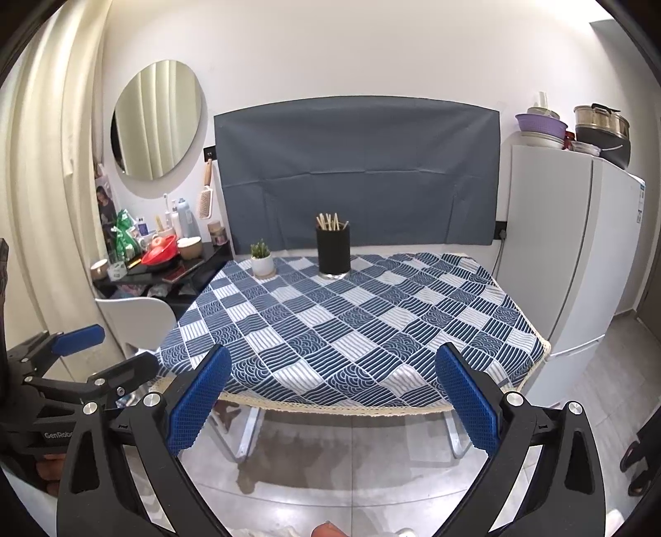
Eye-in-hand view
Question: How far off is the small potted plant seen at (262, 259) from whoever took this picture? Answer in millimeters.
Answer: I'd estimate 816 mm.

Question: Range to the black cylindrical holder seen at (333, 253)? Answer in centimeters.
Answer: Around 78.7 cm.

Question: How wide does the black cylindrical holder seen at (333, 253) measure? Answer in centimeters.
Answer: About 10.0 cm across.

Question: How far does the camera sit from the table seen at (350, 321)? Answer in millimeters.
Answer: Maybe 615 mm.

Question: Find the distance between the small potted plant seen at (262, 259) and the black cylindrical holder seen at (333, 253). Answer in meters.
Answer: Around 0.233 m, point to point.

